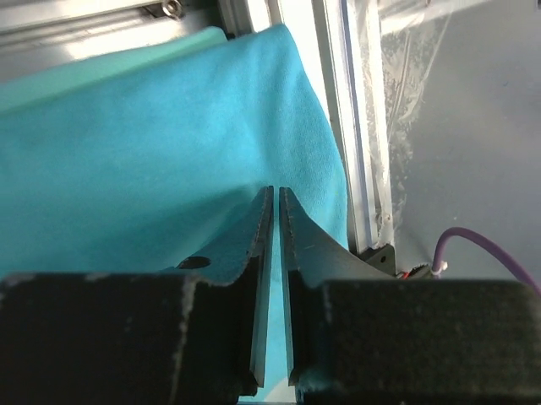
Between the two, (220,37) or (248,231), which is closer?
(248,231)

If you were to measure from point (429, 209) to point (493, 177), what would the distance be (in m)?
0.114

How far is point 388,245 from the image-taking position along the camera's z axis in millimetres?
264

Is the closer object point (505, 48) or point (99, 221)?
point (99, 221)

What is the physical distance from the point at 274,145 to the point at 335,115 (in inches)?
3.16

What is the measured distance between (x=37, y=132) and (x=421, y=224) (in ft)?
0.910

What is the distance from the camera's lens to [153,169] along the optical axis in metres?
0.122

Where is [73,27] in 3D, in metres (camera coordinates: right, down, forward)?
(-0.077, -0.068, 0.126)

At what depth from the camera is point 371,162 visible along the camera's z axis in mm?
233

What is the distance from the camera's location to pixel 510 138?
13.69 inches

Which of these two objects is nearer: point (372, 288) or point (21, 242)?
point (372, 288)

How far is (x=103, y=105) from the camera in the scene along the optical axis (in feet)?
0.367

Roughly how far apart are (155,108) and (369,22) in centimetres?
15.4

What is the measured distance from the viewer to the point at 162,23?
0.142m

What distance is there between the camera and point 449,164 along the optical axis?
0.290 metres

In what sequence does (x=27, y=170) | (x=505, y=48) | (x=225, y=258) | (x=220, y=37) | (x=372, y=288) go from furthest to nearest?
1. (x=505, y=48)
2. (x=220, y=37)
3. (x=27, y=170)
4. (x=225, y=258)
5. (x=372, y=288)

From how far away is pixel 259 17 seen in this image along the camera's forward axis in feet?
0.535

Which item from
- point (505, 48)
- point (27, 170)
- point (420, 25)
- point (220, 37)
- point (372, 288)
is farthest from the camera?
point (505, 48)

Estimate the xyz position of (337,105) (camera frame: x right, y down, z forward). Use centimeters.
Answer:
(3.9, -6.2, 20.5)

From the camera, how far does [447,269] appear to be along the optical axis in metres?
0.332

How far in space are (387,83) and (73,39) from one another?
0.184 meters

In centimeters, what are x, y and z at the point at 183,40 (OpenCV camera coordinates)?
(-3.5, -6.4, 12.8)

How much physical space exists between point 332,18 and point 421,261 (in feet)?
0.729
